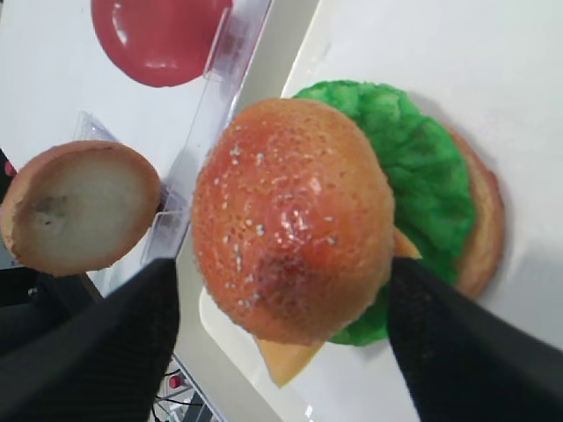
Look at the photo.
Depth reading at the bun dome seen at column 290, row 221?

12.3 cm

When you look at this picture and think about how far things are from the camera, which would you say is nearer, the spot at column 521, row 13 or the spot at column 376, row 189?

The spot at column 376, row 189

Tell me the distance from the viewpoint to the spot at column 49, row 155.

24.6 cm

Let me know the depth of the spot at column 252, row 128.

13.9 cm

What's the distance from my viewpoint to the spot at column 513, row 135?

16.8 cm

